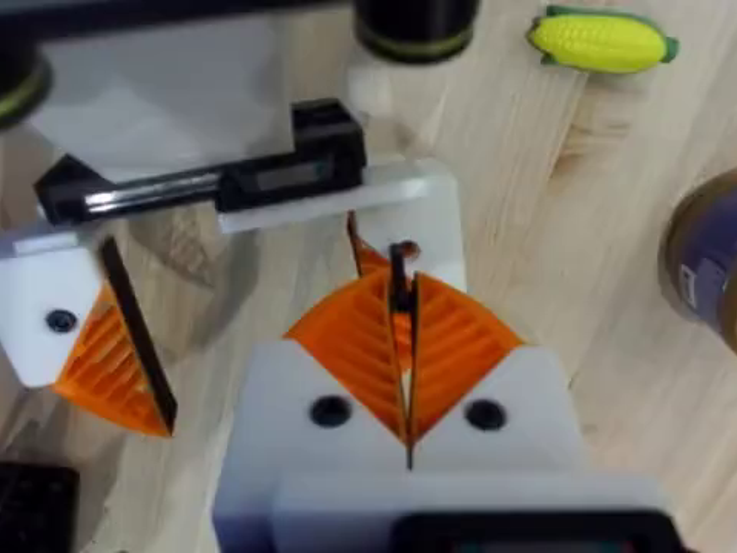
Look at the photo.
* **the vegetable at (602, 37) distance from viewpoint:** 0.335 m
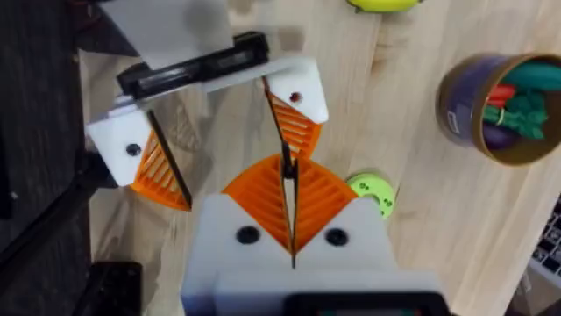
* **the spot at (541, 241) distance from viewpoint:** 1.299 m
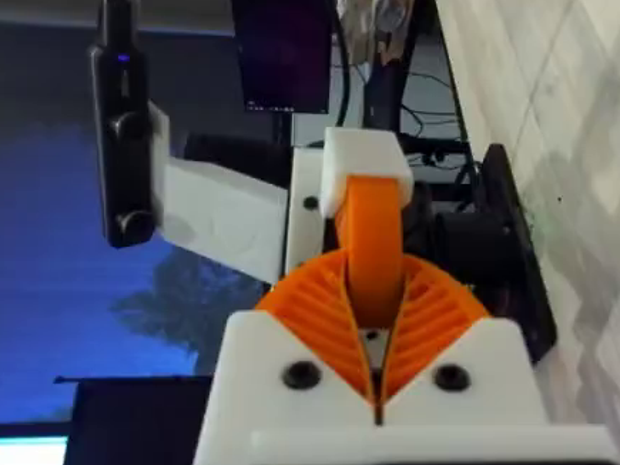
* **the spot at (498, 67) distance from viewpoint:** 0.487 m
